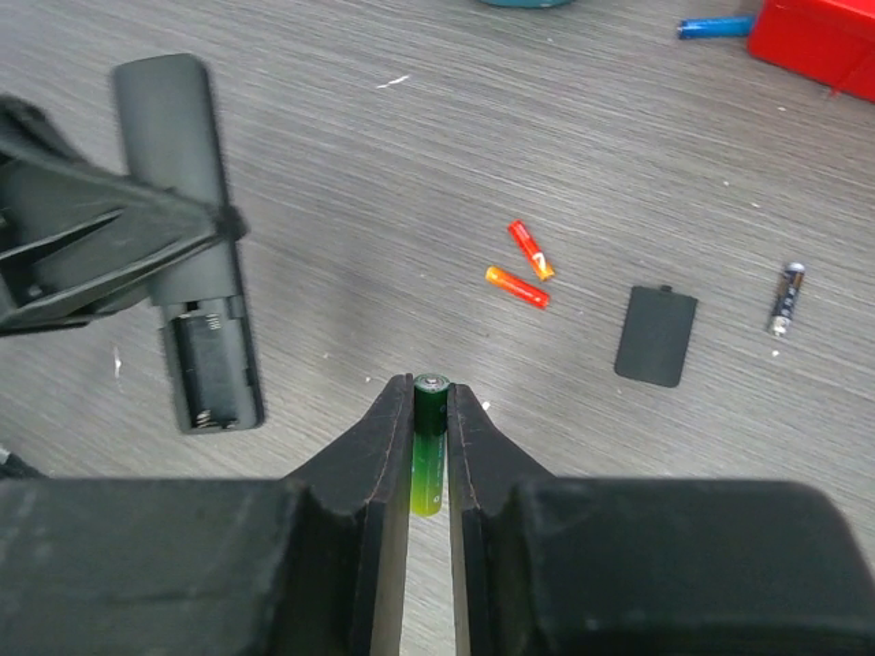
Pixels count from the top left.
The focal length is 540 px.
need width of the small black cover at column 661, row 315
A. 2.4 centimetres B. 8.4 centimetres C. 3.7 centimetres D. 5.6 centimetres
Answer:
C. 3.7 centimetres
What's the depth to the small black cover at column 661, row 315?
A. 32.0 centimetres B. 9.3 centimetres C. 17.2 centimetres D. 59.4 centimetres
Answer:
A. 32.0 centimetres
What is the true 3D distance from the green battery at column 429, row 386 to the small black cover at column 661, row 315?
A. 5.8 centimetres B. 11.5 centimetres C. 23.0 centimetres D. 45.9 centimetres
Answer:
C. 23.0 centimetres
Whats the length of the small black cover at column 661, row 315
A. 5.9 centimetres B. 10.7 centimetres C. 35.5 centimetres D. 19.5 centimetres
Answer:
A. 5.9 centimetres
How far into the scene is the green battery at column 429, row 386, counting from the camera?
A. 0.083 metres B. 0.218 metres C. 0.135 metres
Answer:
C. 0.135 metres
